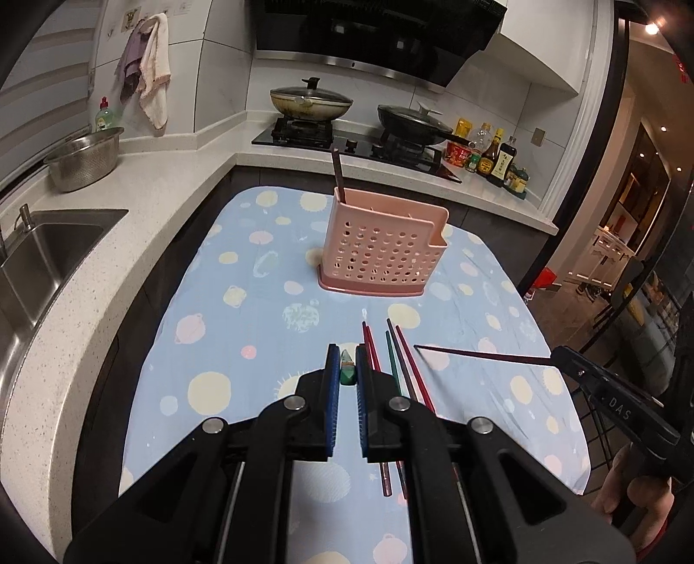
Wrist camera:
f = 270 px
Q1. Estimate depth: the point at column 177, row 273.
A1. About 44.0 centimetres.

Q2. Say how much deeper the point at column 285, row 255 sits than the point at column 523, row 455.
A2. About 40.8 centimetres.

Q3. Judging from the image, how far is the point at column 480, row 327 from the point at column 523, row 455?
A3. About 43.7 centimetres.

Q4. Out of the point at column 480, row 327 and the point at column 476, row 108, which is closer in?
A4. The point at column 480, row 327.

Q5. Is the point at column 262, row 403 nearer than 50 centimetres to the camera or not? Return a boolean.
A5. True

